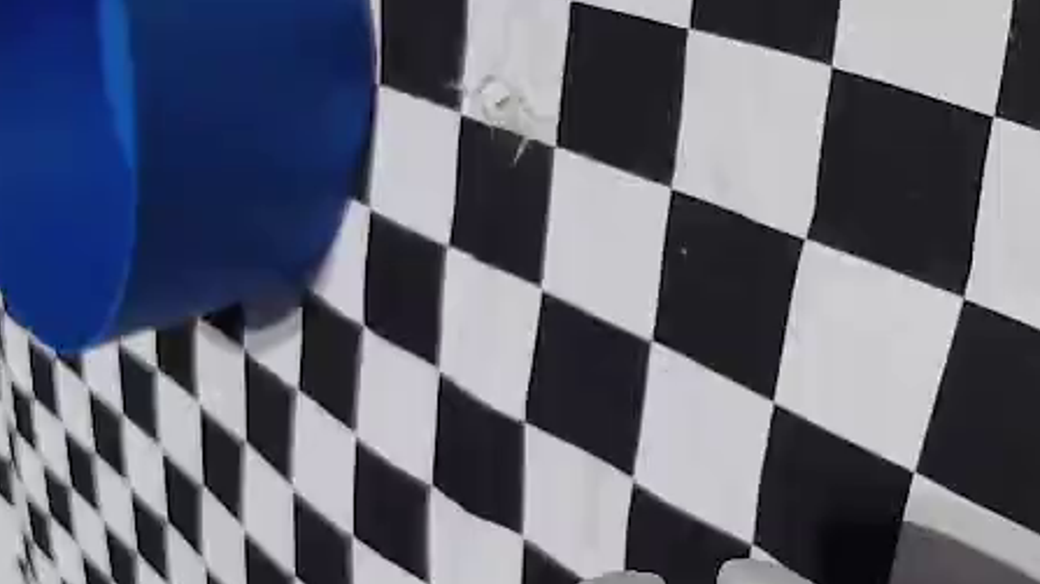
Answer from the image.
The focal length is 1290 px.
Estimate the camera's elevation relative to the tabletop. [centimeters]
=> 11.6 cm
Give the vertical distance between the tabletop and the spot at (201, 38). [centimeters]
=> 3.1 cm
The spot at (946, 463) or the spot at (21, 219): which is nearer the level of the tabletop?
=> the spot at (946, 463)
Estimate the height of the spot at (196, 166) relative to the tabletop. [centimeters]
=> 3.2 cm
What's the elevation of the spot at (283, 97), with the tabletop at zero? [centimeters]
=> 1.7 cm
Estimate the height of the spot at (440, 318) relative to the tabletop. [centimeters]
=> 0.0 cm
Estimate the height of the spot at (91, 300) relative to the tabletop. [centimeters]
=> 2.6 cm
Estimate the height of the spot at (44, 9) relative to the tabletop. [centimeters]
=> 1.6 cm
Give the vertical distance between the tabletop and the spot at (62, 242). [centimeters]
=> 2.4 cm
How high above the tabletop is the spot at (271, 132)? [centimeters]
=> 1.9 cm
